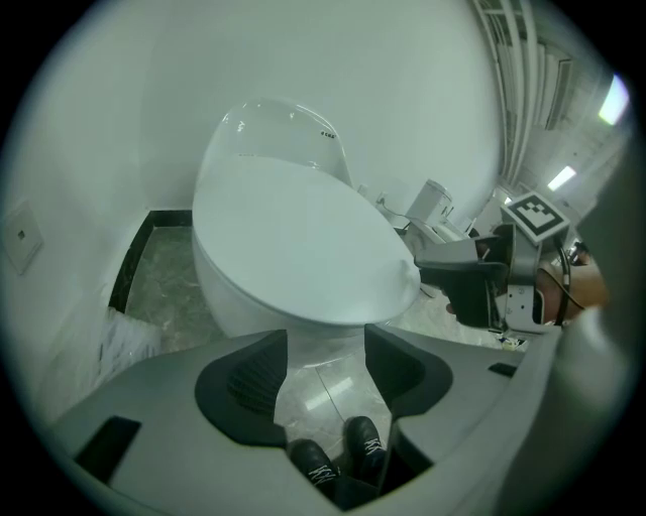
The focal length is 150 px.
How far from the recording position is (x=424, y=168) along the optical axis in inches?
43.59

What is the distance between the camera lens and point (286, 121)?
1.051 ft

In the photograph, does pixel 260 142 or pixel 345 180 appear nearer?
pixel 260 142

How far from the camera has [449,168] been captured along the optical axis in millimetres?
1262

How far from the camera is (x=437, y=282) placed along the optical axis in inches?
6.46

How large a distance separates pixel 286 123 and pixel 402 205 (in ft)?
4.329

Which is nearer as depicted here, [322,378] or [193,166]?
[322,378]

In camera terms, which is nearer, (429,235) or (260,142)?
(260,142)

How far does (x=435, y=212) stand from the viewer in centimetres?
88.0

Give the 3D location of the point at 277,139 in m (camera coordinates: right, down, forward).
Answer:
(-0.124, -0.306, 0.334)

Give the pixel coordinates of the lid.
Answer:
[294,243]

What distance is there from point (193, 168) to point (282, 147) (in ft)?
1.557

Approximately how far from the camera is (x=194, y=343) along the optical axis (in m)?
0.341

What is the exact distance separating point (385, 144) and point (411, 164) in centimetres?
37.3

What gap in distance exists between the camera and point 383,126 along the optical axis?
71.1 centimetres

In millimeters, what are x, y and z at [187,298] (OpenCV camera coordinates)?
(-484, 152, 421)

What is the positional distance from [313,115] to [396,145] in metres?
0.789

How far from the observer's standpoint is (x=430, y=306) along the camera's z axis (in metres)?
0.902
